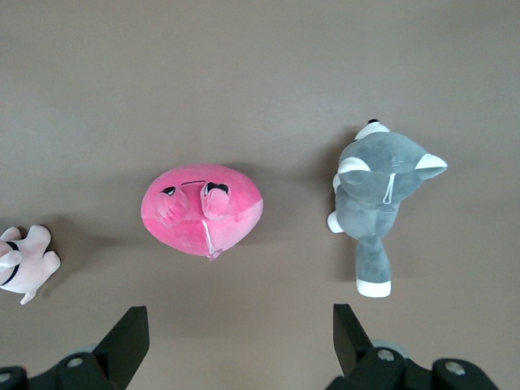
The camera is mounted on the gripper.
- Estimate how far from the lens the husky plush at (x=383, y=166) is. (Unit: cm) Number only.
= 40.6
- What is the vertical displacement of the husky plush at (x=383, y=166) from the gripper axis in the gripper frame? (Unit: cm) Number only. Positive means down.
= -7.0
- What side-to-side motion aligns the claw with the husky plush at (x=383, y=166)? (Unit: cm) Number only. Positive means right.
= 17.1
